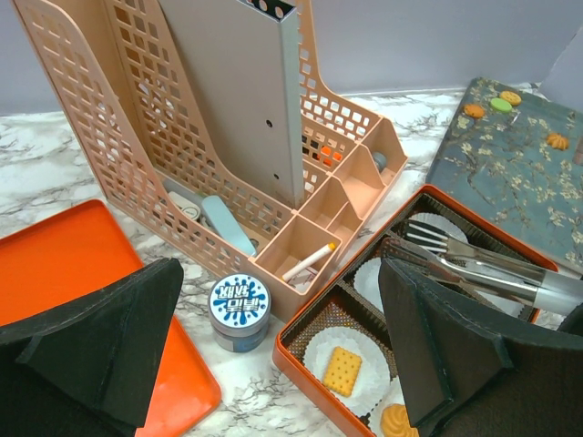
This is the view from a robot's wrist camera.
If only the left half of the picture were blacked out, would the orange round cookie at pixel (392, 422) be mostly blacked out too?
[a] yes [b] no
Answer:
[b] no
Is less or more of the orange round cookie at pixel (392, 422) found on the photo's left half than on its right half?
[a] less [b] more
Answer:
[a] less
